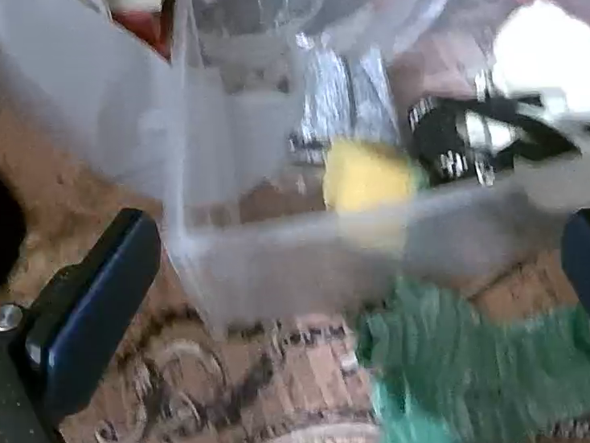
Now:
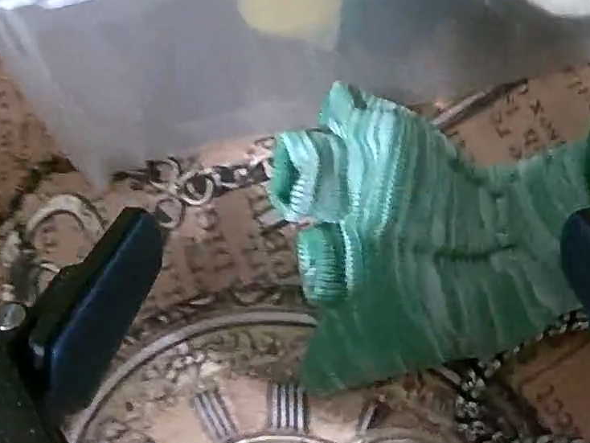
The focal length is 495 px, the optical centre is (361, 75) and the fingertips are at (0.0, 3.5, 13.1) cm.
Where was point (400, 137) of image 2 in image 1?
[443, 316]
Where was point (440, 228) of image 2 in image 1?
[469, 374]
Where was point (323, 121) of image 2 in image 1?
[391, 304]
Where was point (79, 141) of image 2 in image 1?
[206, 309]
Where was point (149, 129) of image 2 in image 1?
[258, 300]
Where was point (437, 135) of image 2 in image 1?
[469, 311]
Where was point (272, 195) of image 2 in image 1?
[353, 351]
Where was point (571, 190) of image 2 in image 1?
[563, 345]
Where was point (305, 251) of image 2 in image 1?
[379, 388]
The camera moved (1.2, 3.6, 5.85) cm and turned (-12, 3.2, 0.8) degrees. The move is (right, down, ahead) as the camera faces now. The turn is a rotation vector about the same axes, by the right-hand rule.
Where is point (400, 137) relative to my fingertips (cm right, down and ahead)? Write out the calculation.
In image 1: (443, 316)
Lens distortion: too large to triangulate
Estimated depth ≈ 11.8 cm
Right of the camera = (x - centre x) * depth / focal length = (400 - 361) * 11.8 / 495 = 0.9 cm
Down from the camera = (y - centre y) * depth / focal length = (137 - 75) * 11.8 / 495 = 1.5 cm
From the fingertips = (right, down, depth) - fingertips = (0.9, 1.5, 11.8) - (0.0, 3.5, 13.1) = (0.9, -2.0, -1.3) cm
If I closed now, would that point be between the fingertips? no
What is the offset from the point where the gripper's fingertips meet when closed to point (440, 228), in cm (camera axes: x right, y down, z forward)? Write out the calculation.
In image 1: (469, 374)
Lens distortion: too large to triangulate
Estimated depth ≈ 11.1 cm
Right of the camera ≈ 1.9 cm
Down from the camera ≈ 3.6 cm
From the fingertips = (right, down, depth) - fingertips = (1.9, 3.6, 11.1) - (0.0, 3.5, 13.1) = (1.9, 0.1, -2.0) cm
If I closed now, would that point be between the fingertips? yes
